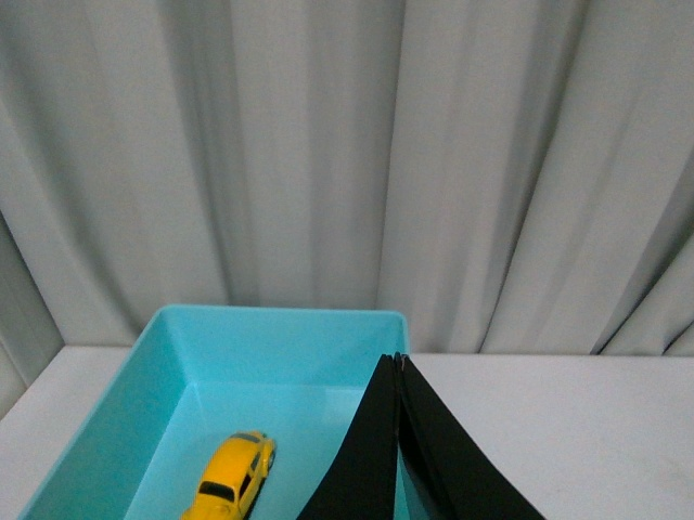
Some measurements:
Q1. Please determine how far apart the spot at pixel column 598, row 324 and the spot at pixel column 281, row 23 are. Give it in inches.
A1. 17.5

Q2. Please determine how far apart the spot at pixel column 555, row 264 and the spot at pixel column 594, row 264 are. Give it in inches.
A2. 1.5

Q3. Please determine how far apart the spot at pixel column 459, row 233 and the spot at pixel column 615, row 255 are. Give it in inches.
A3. 6.1

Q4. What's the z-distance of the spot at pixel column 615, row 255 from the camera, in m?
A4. 0.420

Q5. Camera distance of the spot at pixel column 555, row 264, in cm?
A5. 42.8

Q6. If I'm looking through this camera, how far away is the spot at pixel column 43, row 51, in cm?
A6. 33.7

